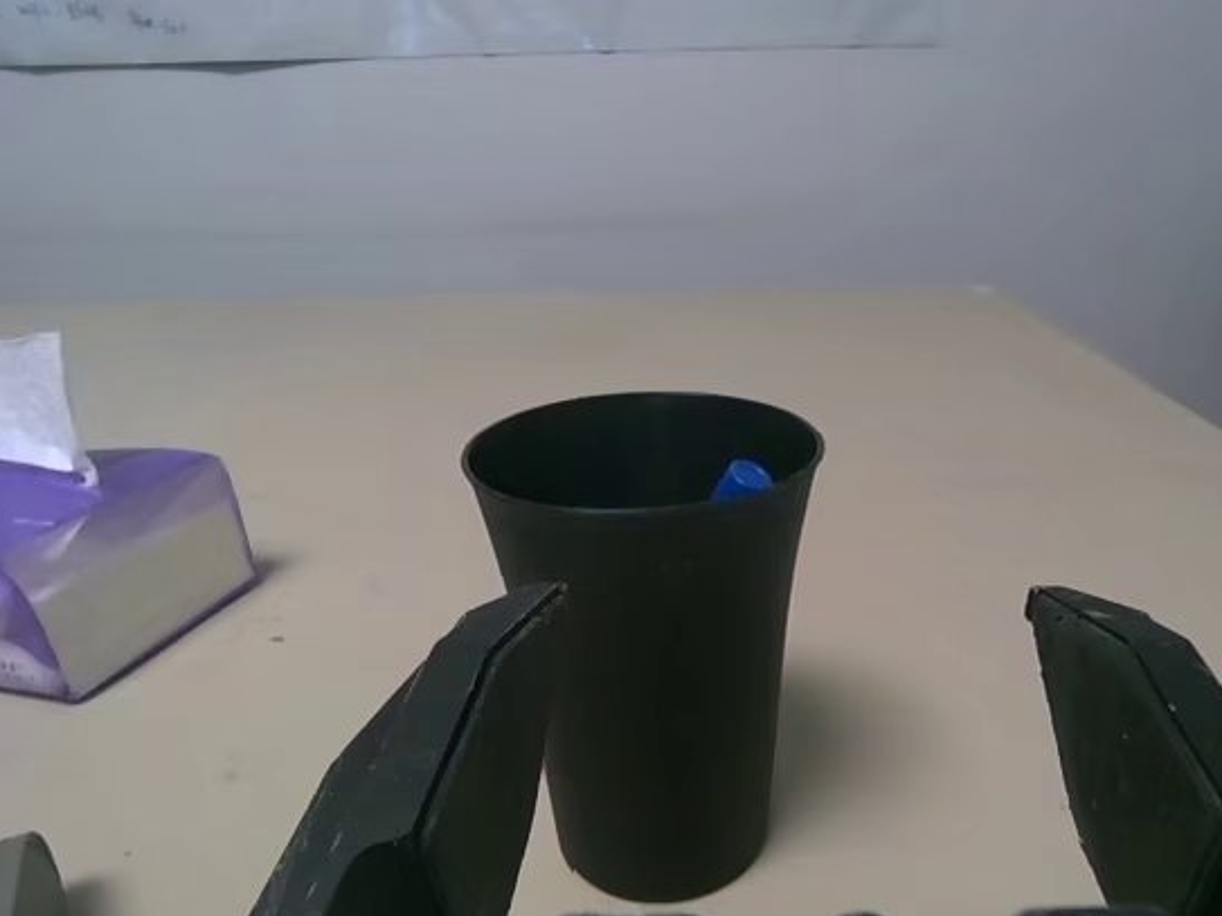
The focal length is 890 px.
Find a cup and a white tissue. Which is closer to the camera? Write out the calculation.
Cup: at (595, 485), depth: about 24.3 cm
White tissue: at (34, 417), depth: about 32.4 cm
Comparison: 24.3 < 32.4
Closer to the camera: cup
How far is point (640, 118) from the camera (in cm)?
134.7
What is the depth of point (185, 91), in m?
1.312
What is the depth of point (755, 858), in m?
0.242
